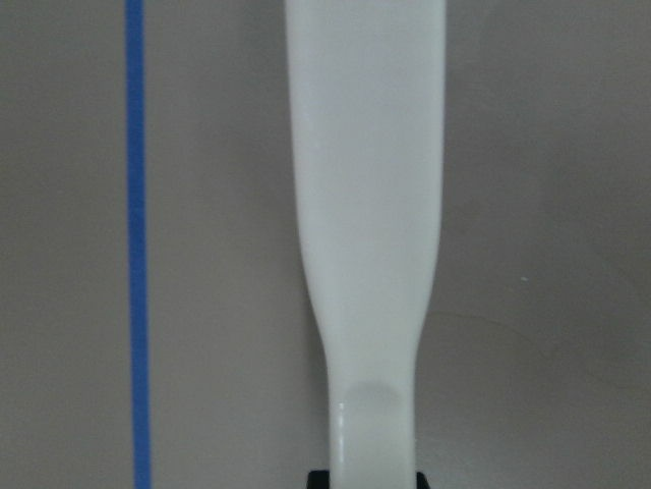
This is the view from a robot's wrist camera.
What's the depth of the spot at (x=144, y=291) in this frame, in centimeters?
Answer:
25.8 centimetres
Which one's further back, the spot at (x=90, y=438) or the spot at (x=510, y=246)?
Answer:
The spot at (x=90, y=438)
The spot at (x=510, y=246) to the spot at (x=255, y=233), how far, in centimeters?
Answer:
12.9 centimetres
